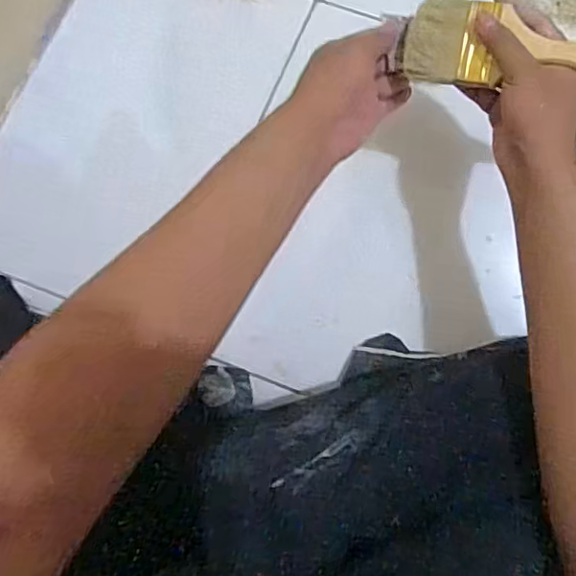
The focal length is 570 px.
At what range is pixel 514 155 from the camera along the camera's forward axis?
37.6cm

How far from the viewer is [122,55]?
64.3 centimetres

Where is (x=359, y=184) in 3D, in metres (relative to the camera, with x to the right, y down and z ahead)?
(0.075, -0.108, 0.582)

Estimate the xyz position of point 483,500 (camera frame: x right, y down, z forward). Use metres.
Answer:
(0.133, 0.138, 0.399)

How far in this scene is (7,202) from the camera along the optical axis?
64.4cm

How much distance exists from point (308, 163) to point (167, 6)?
0.390 metres

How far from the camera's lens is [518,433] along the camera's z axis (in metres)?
0.406

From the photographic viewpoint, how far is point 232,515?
0.425 m

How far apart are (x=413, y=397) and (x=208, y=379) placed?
0.184 m

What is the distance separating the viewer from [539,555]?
36.5cm

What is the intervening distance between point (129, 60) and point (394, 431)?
480 mm

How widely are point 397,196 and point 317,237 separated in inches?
3.60

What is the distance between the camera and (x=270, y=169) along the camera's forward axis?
14.21 inches

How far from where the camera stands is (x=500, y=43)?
1.205 ft

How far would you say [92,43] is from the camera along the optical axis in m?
0.648

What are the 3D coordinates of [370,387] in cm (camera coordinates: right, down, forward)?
(6.8, 7.5, 47.0)
